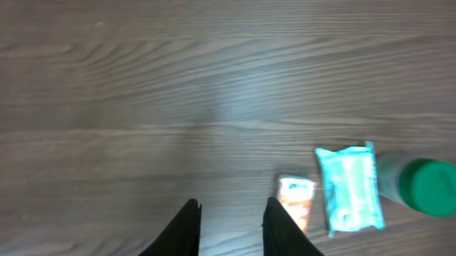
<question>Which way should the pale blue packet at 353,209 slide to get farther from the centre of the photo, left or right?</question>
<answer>right</answer>
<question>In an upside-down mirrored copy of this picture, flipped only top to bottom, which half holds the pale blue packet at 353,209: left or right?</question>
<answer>right</answer>
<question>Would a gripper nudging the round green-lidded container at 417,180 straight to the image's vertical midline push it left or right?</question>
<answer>left</answer>
